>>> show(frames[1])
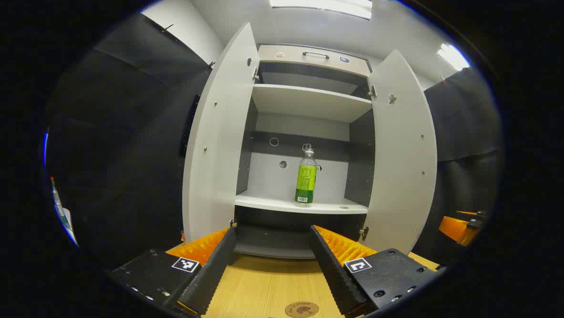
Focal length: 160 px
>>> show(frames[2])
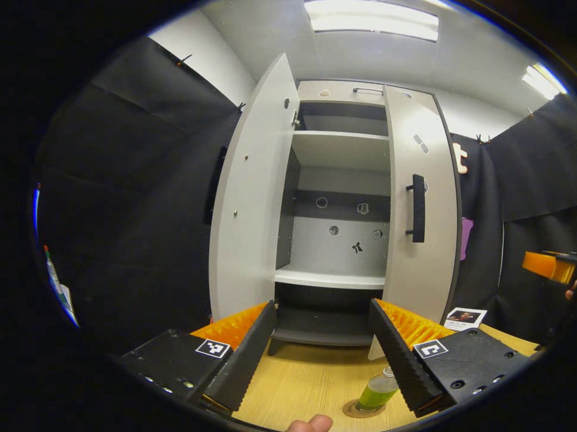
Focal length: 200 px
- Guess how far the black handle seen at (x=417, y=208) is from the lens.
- It's 33.6cm away.
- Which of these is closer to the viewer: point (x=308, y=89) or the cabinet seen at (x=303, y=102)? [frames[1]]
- The closer one is point (x=308, y=89).
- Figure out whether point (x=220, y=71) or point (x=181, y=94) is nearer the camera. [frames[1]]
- The nearer one is point (x=220, y=71).
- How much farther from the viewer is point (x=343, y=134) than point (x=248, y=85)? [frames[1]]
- Approximately 31.3cm.
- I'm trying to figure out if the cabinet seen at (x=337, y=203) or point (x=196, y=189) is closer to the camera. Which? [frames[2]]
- Closer: the cabinet seen at (x=337, y=203)
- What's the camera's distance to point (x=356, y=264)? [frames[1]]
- About 6.3cm from the camera.
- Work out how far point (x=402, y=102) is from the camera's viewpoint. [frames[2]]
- That's 41.1cm.
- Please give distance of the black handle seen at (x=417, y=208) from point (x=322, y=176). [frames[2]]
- Somewhere around 42.8cm.
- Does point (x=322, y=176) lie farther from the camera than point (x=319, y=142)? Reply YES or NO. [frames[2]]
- YES
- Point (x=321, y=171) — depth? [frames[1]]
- About 70.6cm from the camera.
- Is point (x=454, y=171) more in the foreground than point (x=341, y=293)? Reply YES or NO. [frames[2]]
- YES
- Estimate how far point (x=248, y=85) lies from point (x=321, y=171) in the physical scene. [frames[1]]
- Best guess: 51.8cm.
